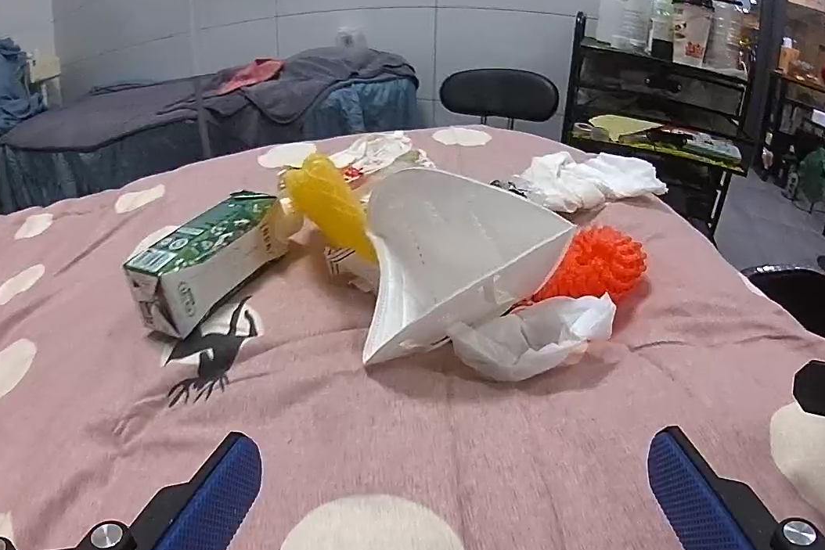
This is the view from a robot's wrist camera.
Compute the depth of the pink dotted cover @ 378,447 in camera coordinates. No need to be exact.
19 cm
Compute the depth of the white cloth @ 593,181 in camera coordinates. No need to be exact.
38 cm
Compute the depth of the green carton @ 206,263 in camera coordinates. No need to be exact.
25 cm
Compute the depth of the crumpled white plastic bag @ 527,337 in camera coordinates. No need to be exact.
24 cm
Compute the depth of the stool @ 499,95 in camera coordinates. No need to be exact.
113 cm
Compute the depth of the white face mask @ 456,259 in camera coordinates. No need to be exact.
26 cm
